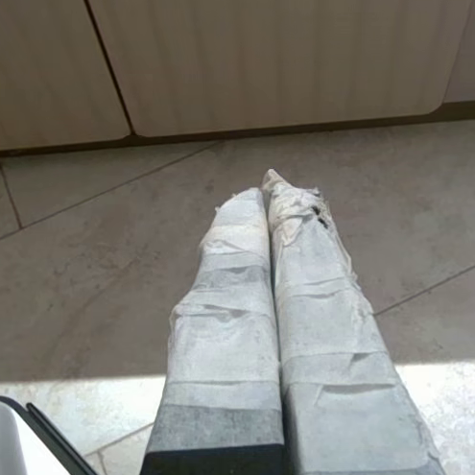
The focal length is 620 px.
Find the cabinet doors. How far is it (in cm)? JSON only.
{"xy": [272, 5], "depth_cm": 67.6}
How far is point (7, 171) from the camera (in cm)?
93.6
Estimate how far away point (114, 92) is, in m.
0.795
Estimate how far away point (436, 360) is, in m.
0.716
